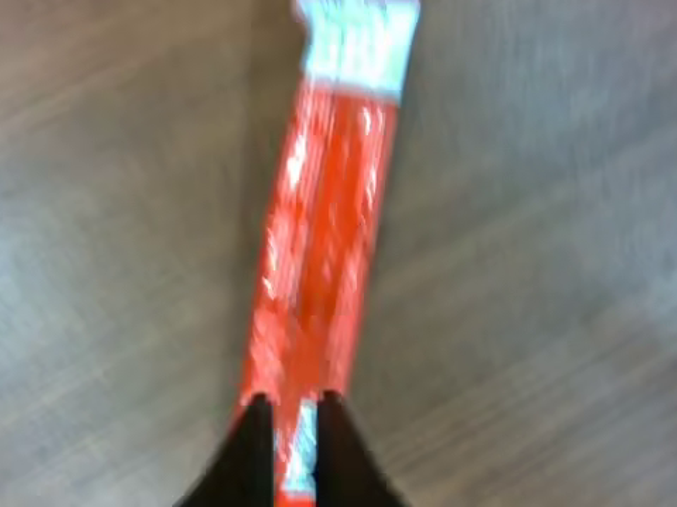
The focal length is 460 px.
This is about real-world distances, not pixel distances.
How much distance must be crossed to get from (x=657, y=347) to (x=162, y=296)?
162 millimetres

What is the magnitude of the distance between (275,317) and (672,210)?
13.3 cm

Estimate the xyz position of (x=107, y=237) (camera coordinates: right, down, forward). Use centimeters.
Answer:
(-6.0, -0.4, 11.3)

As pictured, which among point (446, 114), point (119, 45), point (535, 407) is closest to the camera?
point (119, 45)

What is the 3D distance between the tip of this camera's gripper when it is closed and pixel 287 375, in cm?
3.2

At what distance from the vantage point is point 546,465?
0.160m

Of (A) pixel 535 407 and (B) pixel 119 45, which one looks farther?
(A) pixel 535 407

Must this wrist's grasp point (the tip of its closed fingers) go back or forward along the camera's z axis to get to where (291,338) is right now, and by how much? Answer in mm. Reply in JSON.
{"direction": "forward", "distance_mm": 31}

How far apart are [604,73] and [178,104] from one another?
124mm

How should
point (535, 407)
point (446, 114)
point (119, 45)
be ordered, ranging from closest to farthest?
point (119, 45) → point (446, 114) → point (535, 407)

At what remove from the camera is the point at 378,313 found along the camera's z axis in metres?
0.136

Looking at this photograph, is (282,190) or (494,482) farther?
(494,482)

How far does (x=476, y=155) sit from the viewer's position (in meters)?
0.136

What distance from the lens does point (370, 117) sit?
0.124 m

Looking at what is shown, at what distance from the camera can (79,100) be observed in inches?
4.22

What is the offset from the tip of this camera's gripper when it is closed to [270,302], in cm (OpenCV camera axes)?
(-0.9, -2.1, 2.9)

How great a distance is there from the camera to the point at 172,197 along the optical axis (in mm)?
116

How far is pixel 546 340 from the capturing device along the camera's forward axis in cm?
15.2

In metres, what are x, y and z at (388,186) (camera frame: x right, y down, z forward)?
(0.014, -0.019, 0.131)

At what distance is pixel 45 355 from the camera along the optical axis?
0.113 meters

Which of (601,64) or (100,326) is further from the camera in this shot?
(601,64)

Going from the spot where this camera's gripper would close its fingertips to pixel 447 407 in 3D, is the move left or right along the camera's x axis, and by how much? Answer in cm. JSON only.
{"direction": "right", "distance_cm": 4.3}

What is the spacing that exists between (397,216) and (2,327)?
10.9 cm

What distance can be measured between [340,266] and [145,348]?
2.26 inches

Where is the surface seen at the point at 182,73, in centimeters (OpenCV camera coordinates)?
(-4.0, -4.6, 11.3)

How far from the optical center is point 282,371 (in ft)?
0.414

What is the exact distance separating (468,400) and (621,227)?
7.3cm
